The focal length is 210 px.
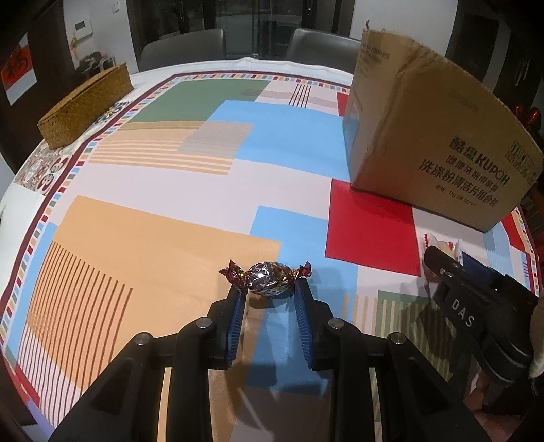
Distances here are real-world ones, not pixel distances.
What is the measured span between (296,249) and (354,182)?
87mm

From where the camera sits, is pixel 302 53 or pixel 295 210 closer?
pixel 295 210

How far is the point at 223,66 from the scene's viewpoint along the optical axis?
42.3 cm

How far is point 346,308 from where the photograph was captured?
5.34 inches

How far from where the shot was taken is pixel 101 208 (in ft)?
0.572

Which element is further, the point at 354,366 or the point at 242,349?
the point at 242,349

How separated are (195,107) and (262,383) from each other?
0.357 metres

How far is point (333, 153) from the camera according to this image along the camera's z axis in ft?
0.723

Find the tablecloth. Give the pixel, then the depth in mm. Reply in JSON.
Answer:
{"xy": [153, 204], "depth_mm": 177}

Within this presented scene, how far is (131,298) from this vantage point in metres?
0.132

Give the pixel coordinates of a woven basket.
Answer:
(85, 109)

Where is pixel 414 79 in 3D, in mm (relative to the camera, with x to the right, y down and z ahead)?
(95, -100, 84)

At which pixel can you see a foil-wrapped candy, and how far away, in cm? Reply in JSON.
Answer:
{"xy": [269, 281], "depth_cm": 10.8}

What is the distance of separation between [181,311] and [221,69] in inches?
21.29

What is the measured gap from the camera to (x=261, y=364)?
11.6cm

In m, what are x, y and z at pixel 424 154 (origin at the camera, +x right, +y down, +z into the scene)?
(0.127, -0.063, 0.129)

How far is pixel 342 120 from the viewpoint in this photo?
0.266 meters

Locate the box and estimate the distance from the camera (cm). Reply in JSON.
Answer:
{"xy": [425, 136], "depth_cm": 11.6}

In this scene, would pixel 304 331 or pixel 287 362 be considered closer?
pixel 304 331

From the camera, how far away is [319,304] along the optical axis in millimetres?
92

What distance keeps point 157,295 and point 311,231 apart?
0.131 m
